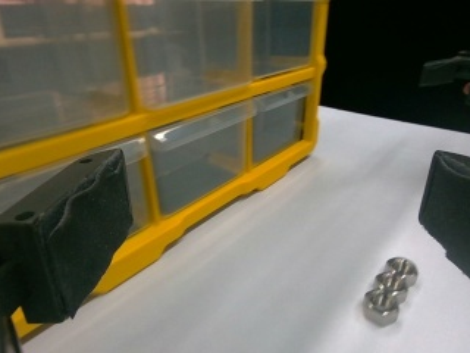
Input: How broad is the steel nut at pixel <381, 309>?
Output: 2.2 cm.
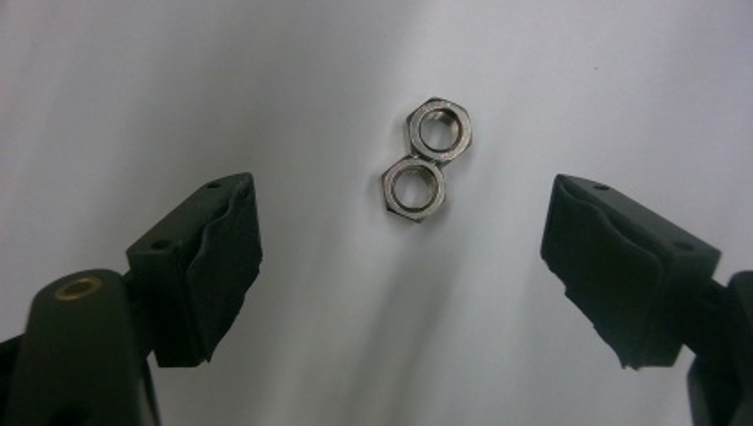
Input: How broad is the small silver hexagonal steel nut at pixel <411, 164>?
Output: 2.0 cm.
